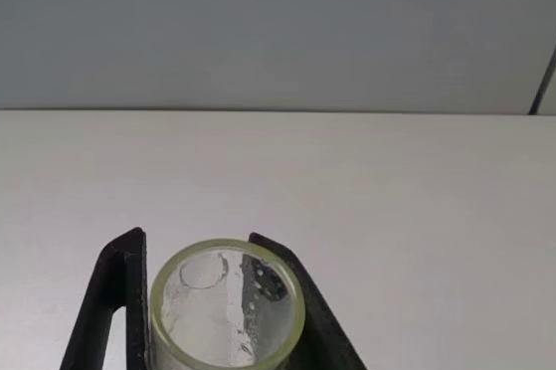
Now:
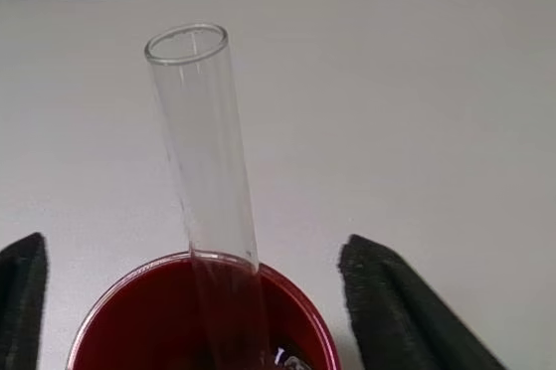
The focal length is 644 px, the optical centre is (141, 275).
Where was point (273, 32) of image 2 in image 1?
[275, 164]
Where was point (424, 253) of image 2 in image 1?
out of view
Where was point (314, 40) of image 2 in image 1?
[311, 175]
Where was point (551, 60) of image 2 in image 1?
[512, 210]
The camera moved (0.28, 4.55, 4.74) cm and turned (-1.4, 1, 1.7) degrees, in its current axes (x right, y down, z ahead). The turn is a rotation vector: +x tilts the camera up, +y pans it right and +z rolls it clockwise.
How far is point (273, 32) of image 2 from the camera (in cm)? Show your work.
Same point in image 1: (275, 164)
Lens distortion: small
Corrected for the turn = (275, 164) rotated by (1.4, -1, -1.7) degrees = (260, 144)
Shift in y = 144 - 32 = 112 px
Pixels from centre = 144 - 275 = -131 px
Depth = (focal length * move down - pixels from centre * move ahead) / shift = (644 * 4.55 - (-131) * 4.74) / 112 = (2930.2 - (-620.94)) / 112 = 3551.14 / 112 = 31.7 cm
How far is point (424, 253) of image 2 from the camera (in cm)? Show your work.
Same point in image 1: out of view, so can't triangulate
Estimated depth: about 26.3 cm
